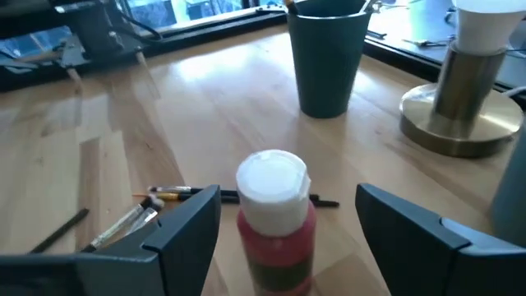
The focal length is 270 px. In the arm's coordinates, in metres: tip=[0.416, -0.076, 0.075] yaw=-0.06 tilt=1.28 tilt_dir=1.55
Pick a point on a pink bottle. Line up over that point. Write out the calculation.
Pink bottle: pixel (276, 216)
Spot straight below the gripper: (294, 193)
Error right in the image ≈ -0.007 m
Error up in the image ≈ -0.017 m
Image right, in the arm's axes = (cos(yaw), sin(yaw)) = (cos(-0.06), sin(-0.06)) = (0.998, -0.060)
Image up, in the arm's axes = (-sin(yaw), cos(yaw)) = (0.060, 0.998)
Move = error right · image right + error up · image up = -0.007 · (0.998, -0.060) + (-0.017) · (0.060, 0.998) = (-0.008, -0.017) m
Target = tip + move = (0.416, -0.076) + (-0.008, -0.017) = (0.408, -0.093) m
Length of the move = √((-0.008)² + (-0.017)²) = 0.019 m
Lined up to begin with (within 0.02 m)? 0.019 < 0.02, so yes
